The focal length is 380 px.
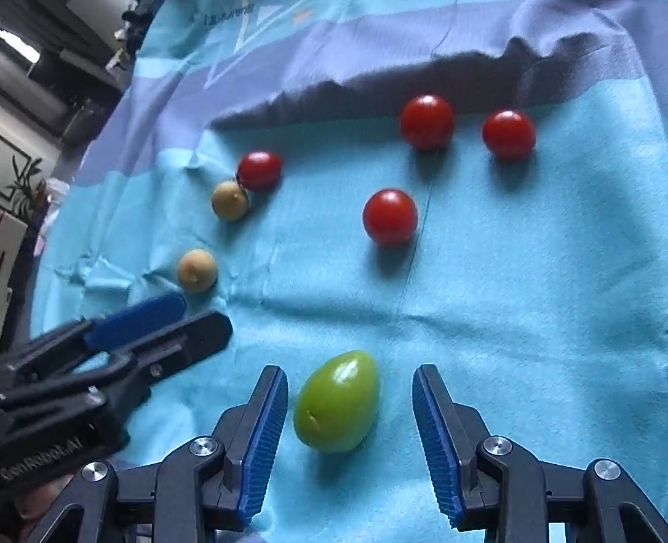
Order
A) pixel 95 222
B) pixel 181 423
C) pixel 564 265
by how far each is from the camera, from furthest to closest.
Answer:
pixel 95 222 > pixel 181 423 > pixel 564 265

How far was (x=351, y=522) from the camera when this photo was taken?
134mm

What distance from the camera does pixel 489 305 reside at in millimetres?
156

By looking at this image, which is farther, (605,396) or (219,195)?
(219,195)

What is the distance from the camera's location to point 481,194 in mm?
181

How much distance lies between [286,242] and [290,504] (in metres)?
0.146

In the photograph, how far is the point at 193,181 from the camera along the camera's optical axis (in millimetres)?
261

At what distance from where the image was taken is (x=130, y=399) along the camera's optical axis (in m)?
0.107

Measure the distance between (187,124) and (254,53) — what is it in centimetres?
10.7

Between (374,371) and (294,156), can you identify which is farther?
(294,156)

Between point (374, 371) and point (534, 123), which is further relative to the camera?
point (534, 123)

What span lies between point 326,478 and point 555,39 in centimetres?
25.7

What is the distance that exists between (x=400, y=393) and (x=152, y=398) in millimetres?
155

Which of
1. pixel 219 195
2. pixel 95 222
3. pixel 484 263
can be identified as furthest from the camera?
pixel 95 222

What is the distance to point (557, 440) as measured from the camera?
11.4cm

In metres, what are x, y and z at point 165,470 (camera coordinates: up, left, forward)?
(-0.043, 0.037, 0.068)

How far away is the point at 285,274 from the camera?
0.215 m

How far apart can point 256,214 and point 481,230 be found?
0.146 metres

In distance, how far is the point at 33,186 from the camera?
1.692m

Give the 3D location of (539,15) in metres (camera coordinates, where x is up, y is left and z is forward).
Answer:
(0.167, -0.130, 0.177)

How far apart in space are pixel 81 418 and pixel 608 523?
0.131 m

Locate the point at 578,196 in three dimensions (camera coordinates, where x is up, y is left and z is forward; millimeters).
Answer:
(35, -112, 146)

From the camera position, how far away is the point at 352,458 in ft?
0.502
